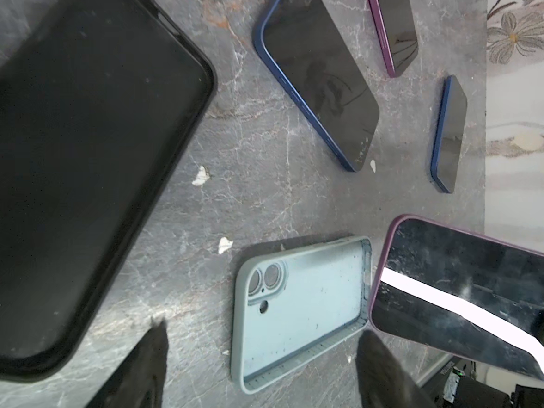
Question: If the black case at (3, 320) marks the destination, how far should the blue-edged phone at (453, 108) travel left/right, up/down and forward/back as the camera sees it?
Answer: 36.1 centimetres to the left; 12.7 centimetres down; 32.0 centimetres back.

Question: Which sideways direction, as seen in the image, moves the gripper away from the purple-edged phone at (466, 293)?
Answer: Left.

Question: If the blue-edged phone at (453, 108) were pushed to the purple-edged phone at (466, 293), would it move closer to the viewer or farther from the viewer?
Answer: Closer.

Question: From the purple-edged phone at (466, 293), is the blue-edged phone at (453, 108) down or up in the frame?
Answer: Up.

